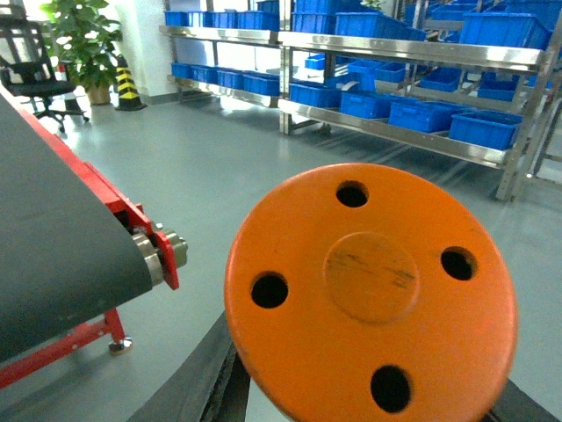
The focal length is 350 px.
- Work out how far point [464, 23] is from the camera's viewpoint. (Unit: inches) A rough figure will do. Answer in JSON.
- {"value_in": 79}
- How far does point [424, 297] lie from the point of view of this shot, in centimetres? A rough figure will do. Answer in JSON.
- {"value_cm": 8}
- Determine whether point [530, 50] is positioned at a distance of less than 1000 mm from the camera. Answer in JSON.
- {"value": false}
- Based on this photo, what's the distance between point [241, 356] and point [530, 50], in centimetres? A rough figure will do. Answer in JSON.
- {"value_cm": 233}
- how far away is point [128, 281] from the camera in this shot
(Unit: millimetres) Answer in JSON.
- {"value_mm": 484}
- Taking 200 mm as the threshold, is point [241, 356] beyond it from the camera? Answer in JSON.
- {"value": false}
